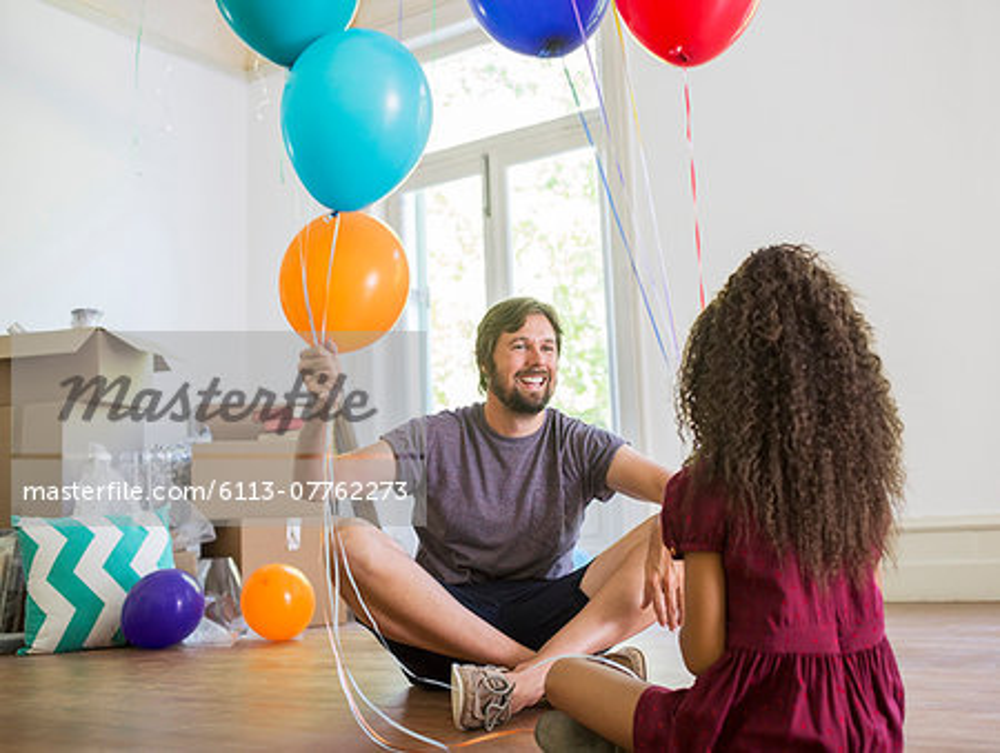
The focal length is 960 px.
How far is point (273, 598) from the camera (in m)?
2.625
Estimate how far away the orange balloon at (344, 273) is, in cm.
162.1
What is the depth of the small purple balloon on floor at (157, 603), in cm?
257.8
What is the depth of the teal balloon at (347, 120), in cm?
144.7
